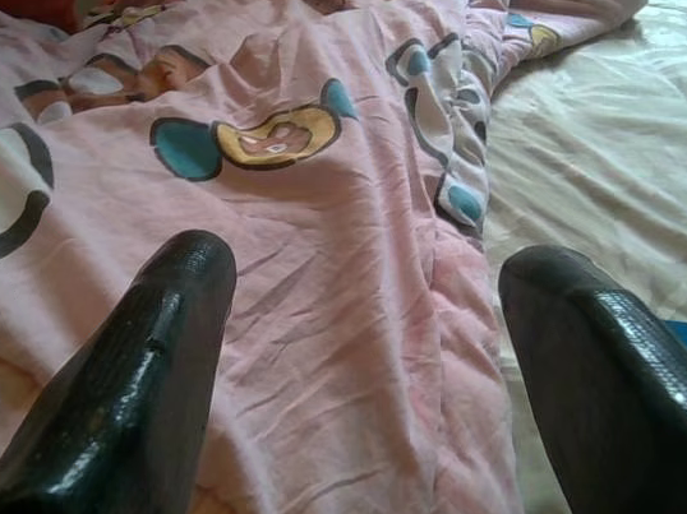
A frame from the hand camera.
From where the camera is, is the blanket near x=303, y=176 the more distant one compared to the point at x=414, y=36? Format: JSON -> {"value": false}
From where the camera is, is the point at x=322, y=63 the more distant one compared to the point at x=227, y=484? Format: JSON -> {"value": true}
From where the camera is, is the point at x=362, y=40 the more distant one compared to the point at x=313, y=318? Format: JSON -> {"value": true}
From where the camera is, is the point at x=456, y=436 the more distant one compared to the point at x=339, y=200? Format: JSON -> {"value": false}
